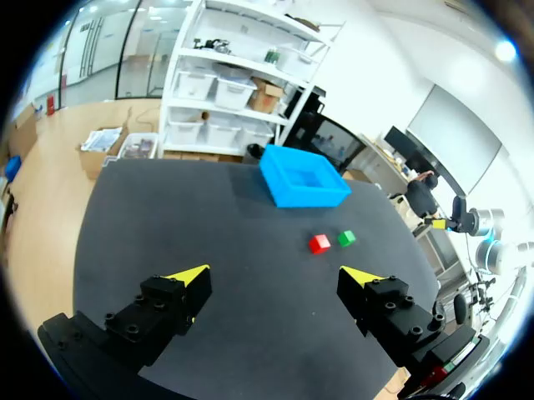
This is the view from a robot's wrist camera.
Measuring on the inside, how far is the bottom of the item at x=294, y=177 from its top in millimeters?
approximately 69 mm
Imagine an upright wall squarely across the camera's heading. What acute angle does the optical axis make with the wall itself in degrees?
approximately 49°
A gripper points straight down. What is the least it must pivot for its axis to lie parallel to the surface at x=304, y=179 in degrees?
approximately 88°
